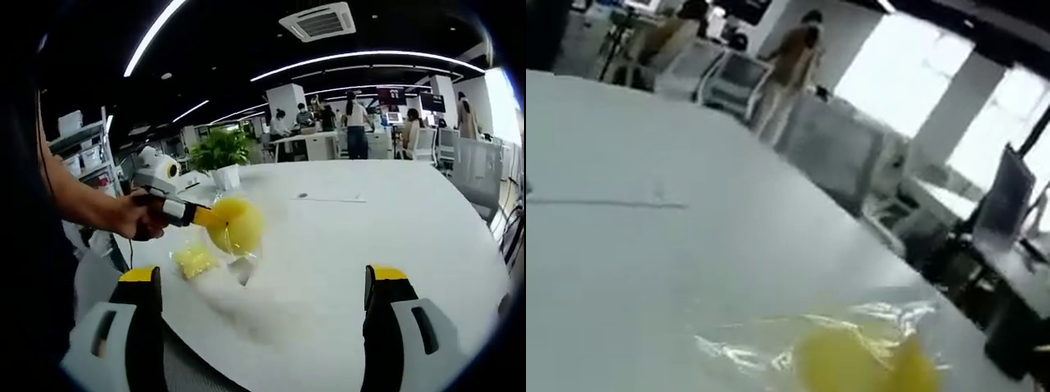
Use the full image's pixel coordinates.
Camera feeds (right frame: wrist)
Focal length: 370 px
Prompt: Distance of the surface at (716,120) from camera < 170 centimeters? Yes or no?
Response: yes

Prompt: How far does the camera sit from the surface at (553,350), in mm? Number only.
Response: 225

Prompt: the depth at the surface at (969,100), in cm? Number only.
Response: 390.5

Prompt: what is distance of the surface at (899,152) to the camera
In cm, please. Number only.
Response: 380.3

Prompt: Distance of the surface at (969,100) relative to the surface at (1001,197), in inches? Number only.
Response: 145.5

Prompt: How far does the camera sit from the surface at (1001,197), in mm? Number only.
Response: 774

